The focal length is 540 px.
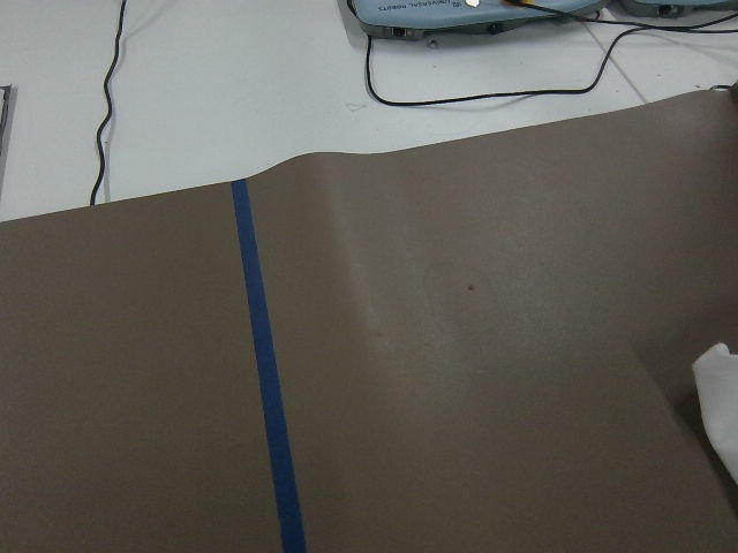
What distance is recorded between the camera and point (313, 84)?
22.38 inches

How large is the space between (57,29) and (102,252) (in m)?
0.46

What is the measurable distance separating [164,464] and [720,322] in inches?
11.86

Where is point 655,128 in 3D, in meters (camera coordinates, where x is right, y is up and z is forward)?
(0.202, 0.107, 0.378)

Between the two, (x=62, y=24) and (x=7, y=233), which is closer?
(x=7, y=233)

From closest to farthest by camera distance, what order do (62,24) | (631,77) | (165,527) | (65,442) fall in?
(165,527) → (65,442) → (631,77) → (62,24)

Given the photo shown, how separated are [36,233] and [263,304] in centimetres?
15.6

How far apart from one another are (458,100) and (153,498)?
45.9 cm

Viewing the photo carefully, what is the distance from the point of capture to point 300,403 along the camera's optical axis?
0.890 feet

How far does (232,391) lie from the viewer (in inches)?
10.85

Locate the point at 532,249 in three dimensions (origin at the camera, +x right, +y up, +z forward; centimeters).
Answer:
(9.8, 1.8, 32.3)

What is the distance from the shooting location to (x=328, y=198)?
344 mm

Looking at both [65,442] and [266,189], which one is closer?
[65,442]

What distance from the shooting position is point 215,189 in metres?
0.35

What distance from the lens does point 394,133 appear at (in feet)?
1.73

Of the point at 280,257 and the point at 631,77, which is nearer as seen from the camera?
the point at 280,257

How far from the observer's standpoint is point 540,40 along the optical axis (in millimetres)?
604

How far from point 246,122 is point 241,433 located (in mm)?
365

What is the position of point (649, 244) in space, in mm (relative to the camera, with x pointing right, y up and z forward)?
(169, 21, 324)

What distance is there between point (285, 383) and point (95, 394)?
3.84 inches

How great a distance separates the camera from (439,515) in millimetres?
243

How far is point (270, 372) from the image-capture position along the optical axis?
0.921 ft

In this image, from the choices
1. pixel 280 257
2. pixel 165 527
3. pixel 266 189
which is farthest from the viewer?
pixel 266 189
